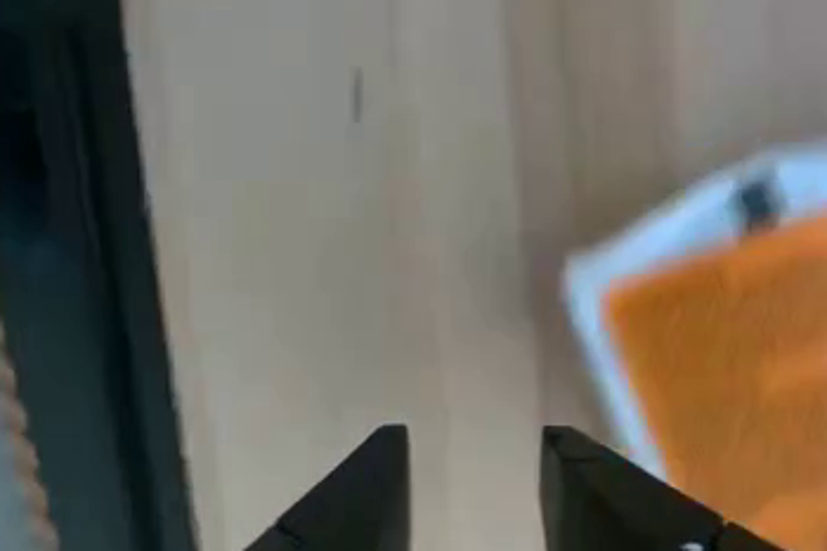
From the fingertips, the distance to the orange sachet comes to 6 centimeters.
